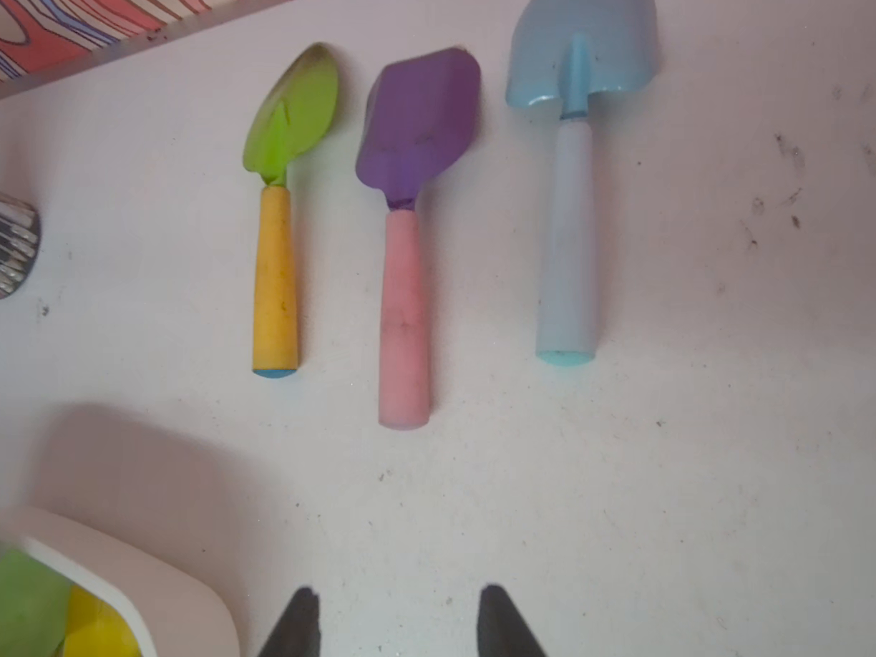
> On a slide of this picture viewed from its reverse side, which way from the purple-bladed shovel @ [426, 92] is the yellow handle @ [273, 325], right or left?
right
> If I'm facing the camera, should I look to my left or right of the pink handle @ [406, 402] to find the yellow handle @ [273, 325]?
right
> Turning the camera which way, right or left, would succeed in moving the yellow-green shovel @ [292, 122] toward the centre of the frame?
left
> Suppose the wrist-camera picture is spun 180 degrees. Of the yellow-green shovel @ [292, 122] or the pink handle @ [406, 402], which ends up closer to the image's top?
the pink handle
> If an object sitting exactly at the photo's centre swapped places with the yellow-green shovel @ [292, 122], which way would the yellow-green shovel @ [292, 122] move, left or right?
right
